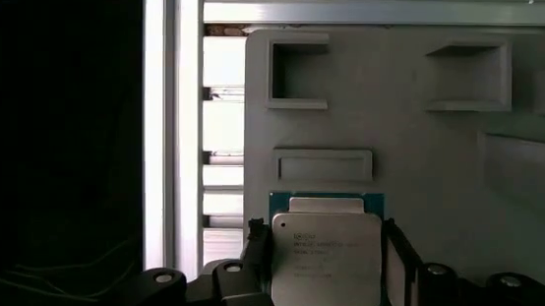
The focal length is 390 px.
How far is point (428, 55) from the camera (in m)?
0.231
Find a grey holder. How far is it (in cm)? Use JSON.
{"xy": [472, 69], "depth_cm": 22.8}
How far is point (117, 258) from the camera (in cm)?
108.5
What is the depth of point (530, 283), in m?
0.102
